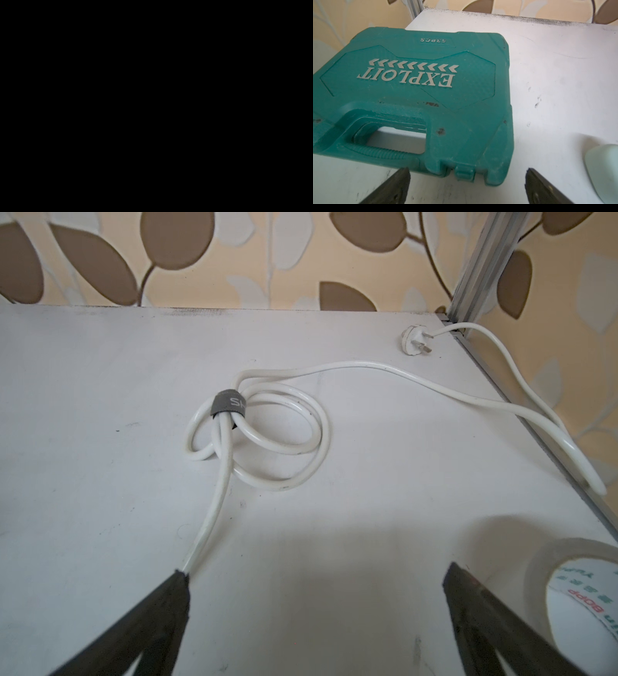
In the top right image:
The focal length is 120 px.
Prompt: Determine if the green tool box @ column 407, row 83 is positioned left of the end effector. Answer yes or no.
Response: yes

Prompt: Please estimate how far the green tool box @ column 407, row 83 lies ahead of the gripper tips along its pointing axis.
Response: around 6.9 cm

